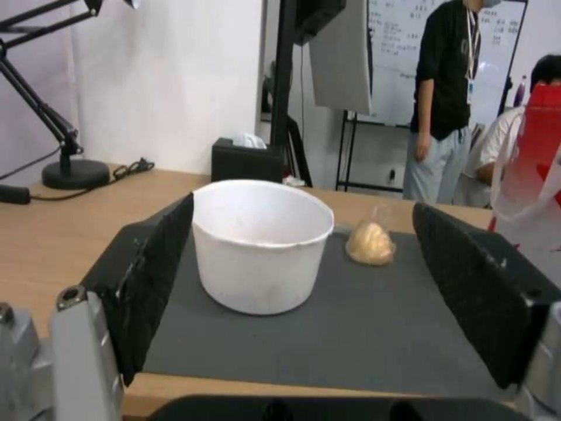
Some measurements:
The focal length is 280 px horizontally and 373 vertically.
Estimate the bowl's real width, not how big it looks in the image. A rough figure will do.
7 inches
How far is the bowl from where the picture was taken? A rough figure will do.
14 inches
